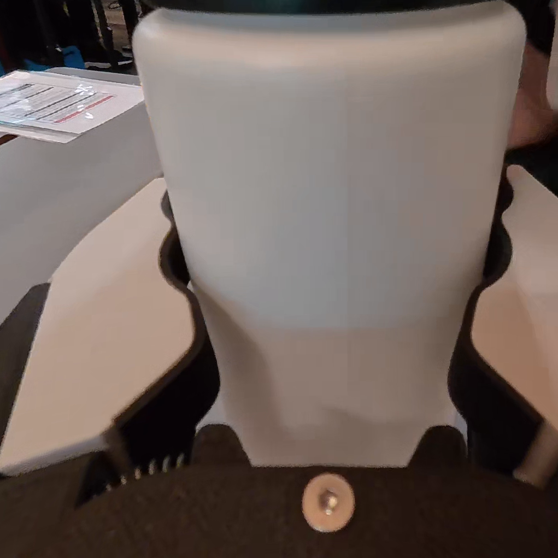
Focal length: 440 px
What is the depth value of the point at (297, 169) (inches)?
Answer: 2.6 inches
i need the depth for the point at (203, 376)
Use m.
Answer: 0.080 metres
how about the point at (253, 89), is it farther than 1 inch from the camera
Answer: Yes
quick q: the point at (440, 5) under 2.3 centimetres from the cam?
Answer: No
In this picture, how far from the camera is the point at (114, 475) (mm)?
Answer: 71 millimetres
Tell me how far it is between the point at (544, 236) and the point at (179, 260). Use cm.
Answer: 8.2 centimetres
